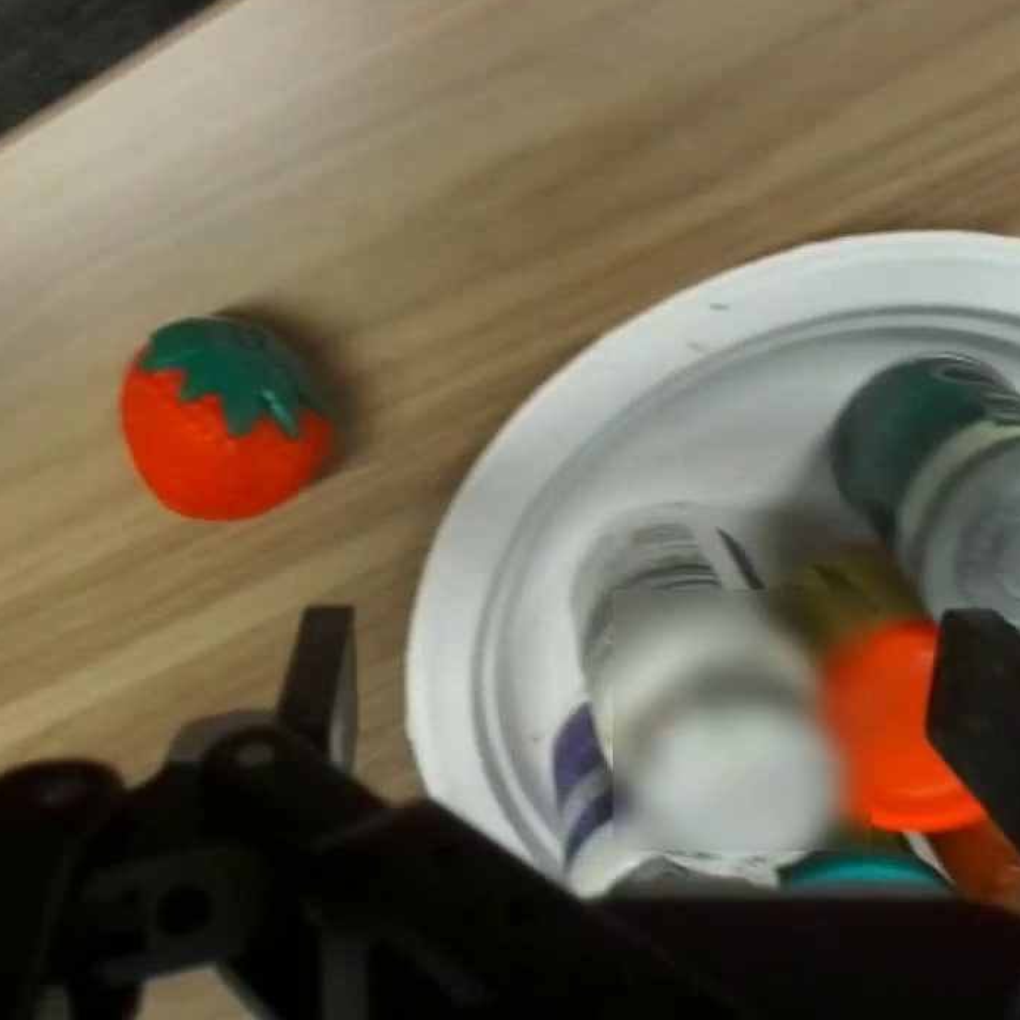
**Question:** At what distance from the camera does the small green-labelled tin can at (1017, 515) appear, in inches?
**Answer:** 7.7 inches.

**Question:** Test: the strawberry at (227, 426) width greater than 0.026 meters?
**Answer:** Yes.

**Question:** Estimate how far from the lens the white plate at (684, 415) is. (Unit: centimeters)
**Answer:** 25.7 centimeters.

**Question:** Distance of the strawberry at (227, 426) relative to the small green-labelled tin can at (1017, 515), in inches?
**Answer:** 5.9 inches.

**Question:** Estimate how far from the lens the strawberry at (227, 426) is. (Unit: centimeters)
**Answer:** 22.0 centimeters.

